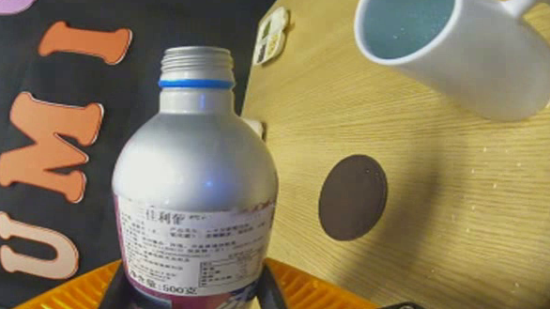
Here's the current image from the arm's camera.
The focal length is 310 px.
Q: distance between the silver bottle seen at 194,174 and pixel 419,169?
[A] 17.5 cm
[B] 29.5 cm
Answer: A
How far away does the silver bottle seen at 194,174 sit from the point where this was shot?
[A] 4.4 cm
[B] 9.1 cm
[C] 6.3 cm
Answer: B
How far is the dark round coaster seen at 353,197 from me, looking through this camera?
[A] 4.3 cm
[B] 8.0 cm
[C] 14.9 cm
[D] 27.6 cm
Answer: D
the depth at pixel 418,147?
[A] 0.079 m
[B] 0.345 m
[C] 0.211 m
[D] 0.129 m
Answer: C
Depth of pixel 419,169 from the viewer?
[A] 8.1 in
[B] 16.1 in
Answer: A
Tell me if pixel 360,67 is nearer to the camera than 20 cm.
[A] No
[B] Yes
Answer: A
